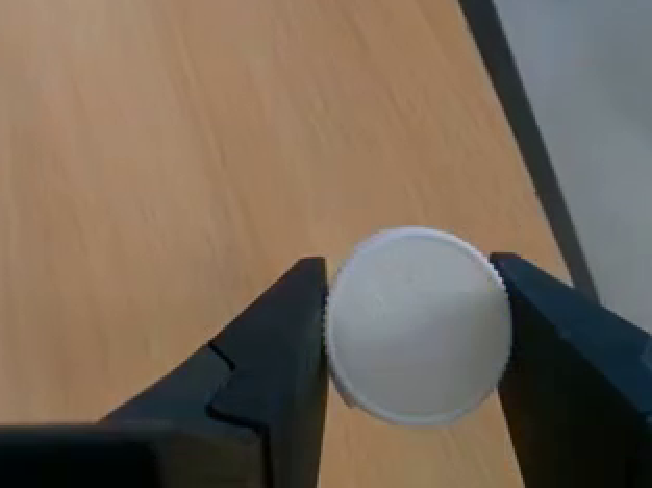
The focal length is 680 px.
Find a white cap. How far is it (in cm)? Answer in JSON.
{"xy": [417, 324], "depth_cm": 9.1}
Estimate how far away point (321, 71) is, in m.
0.18
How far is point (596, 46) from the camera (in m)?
1.23
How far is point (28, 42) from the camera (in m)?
0.17
